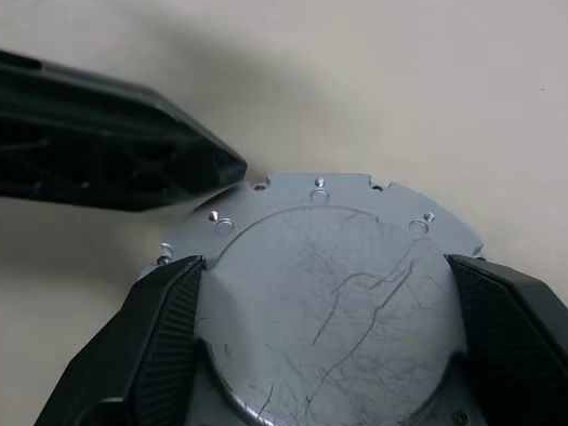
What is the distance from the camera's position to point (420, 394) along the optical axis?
0.077m

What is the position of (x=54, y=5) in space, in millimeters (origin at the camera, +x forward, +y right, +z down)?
(183, -100, -90)

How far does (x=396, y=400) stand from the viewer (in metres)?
0.077

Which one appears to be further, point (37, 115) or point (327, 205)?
point (327, 205)

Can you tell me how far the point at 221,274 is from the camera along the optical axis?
0.094 meters

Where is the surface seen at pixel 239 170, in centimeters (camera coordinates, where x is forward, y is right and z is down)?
(11.2, -1.2, -1.1)

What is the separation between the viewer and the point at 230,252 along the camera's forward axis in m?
0.097

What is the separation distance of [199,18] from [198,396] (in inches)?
6.32

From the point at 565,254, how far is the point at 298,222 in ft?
0.310

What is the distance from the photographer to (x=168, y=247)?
102 millimetres

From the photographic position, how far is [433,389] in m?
0.078

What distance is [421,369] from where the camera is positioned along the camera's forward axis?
0.080m

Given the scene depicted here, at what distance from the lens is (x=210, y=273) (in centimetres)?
9.4

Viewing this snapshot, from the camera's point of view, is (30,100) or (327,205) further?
(327,205)

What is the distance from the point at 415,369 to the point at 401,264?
0.076 ft

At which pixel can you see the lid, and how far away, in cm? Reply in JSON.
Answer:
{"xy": [334, 321], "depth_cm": 8.7}

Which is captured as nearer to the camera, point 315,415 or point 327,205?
point 315,415

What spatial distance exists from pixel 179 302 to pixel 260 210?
3.6 cm
